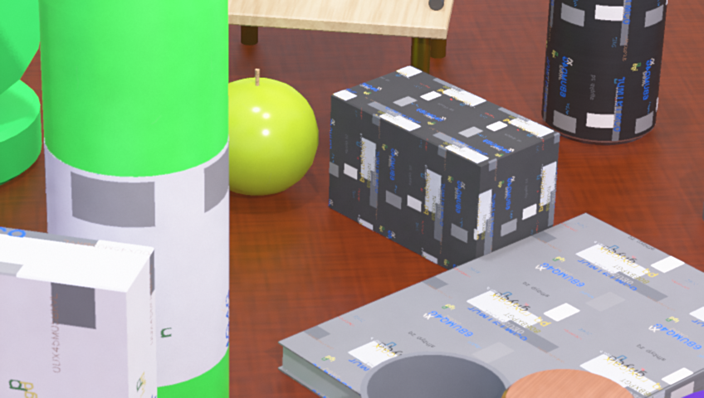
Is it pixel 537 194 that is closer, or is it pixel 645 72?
pixel 537 194

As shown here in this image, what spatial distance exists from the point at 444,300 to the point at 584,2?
0.26 meters

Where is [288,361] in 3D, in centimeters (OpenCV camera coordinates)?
(-3.3, 8.5, 119.2)

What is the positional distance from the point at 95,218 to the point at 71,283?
5.01 inches

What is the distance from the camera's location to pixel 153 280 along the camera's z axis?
38.36 inches

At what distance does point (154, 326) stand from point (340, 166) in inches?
14.65

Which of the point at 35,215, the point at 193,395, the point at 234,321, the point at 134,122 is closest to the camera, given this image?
the point at 134,122

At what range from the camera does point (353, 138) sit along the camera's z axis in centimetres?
132.4

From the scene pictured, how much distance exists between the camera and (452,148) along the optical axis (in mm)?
1267

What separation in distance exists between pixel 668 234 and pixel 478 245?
0.14 meters

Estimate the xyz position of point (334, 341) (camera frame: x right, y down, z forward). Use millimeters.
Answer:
(-9, 75, 1193)

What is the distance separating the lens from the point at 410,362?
1062 millimetres

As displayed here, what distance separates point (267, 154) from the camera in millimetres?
1334

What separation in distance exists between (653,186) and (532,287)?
0.18m

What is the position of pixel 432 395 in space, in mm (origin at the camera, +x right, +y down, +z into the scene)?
(38, 93, 1070)

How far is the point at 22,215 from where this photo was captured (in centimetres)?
134.4

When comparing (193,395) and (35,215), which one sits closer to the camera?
(193,395)

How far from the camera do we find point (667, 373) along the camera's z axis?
1.17m

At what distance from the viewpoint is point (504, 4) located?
5.411ft

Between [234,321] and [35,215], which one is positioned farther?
[35,215]

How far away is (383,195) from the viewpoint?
131.9 centimetres

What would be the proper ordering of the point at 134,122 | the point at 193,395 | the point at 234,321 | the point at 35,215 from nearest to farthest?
the point at 134,122 < the point at 193,395 < the point at 234,321 < the point at 35,215

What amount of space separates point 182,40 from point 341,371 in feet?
0.73
